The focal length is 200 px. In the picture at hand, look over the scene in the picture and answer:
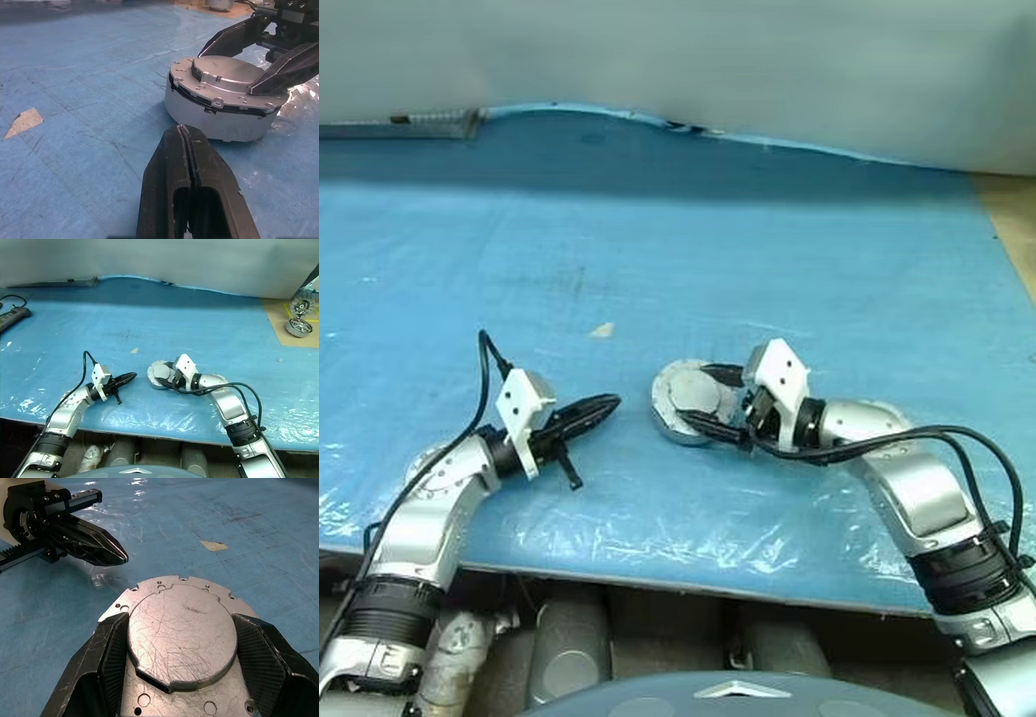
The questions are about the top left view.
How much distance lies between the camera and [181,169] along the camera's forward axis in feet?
0.208

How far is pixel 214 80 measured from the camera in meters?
0.141

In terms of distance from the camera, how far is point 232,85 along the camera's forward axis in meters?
0.137

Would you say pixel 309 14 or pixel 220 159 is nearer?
pixel 220 159

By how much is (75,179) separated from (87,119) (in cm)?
5.8

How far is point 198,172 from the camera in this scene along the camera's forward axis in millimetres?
64

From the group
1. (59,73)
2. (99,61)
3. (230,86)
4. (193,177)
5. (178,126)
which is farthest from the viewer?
(99,61)

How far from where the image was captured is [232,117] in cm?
13.1

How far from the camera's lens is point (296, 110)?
7.97 inches

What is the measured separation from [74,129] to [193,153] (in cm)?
11.2

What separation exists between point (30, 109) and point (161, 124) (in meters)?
0.113

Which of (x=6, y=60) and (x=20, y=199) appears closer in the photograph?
(x=20, y=199)

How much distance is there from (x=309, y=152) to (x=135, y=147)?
0.137 m

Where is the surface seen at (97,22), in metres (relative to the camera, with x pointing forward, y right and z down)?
(0.410, -0.132, -0.205)

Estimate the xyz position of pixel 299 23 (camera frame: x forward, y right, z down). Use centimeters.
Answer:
(15.5, 11.0, -7.8)

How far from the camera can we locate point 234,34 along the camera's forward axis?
18.2 cm

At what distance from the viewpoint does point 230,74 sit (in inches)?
5.72

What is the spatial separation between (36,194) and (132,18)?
0.455 m

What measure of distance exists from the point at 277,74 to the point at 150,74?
0.143 meters

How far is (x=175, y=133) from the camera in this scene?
0.084 meters

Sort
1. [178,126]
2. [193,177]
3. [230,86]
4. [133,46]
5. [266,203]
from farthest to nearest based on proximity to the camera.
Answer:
[133,46]
[230,86]
[266,203]
[178,126]
[193,177]

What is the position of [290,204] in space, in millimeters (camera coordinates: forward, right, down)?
(117, 78, 51)

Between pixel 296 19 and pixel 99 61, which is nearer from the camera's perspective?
pixel 296 19
